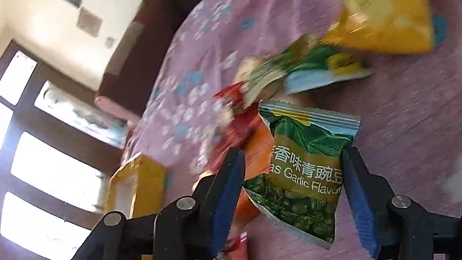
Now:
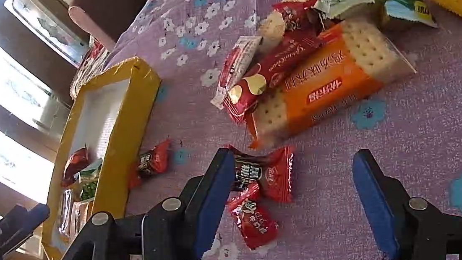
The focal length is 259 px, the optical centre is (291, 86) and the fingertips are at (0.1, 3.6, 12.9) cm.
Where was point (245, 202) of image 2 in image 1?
out of view
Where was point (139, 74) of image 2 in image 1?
[144, 169]
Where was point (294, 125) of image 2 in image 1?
[243, 214]
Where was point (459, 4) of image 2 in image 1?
[382, 39]
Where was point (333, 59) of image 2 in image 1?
[260, 148]
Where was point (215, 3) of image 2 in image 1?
[193, 88]
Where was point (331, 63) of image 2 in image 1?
[258, 153]
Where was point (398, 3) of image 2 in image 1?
[303, 72]
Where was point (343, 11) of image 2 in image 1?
[257, 95]
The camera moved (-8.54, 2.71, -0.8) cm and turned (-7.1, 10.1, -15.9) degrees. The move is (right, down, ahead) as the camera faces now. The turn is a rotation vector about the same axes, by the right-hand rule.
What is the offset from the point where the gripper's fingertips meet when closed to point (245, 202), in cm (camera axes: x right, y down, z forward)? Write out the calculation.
Same point in image 1: out of view, so can't triangulate
Depth ≈ 15.0 cm
Right of the camera ≈ -2.9 cm
Down from the camera ≈ 7.3 cm
From the fingertips = (right, down, depth) - fingertips = (-2.9, 7.3, 15.0) - (0.1, 3.6, 12.9) = (-3.0, 3.7, 2.1) cm
Between the fingers? no
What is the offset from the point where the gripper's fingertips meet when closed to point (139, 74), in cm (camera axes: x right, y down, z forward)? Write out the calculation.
Same point in image 1: (144, 169)
Lens distortion: too large to triangulate
Depth ≈ 27.3 cm
Right of the camera ≈ -18.2 cm
Down from the camera ≈ -1.5 cm
From the fingertips = (right, down, depth) - fingertips = (-18.2, -1.5, 27.3) - (0.1, 3.6, 12.9) = (-18.3, -5.1, 14.4) cm
Between the fingers? no
